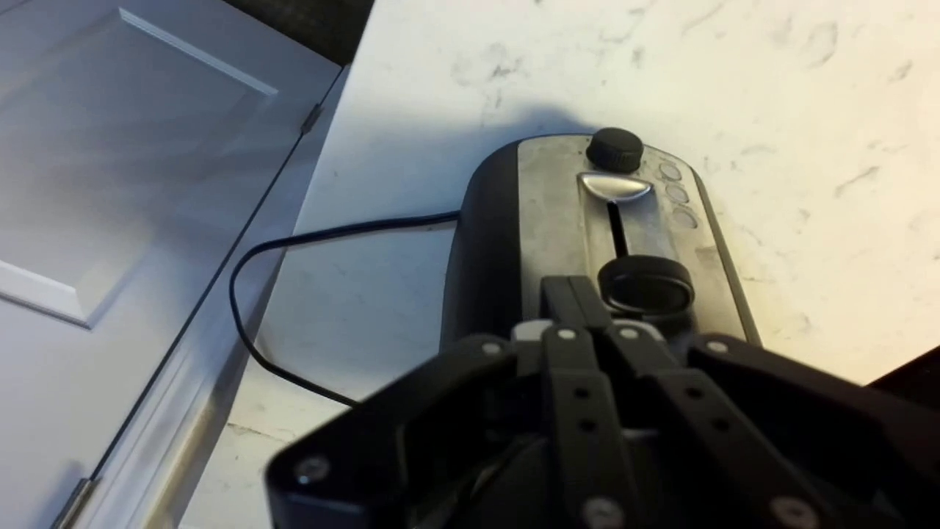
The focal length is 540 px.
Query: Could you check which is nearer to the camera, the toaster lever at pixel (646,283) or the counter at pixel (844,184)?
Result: The toaster lever.
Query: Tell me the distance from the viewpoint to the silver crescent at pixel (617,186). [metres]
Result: About 0.278 metres.
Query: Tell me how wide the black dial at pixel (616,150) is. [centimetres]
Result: About 2.8 centimetres.
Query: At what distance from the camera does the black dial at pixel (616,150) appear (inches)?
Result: About 11.0 inches.
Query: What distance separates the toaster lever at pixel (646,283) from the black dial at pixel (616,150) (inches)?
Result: About 3.5 inches.
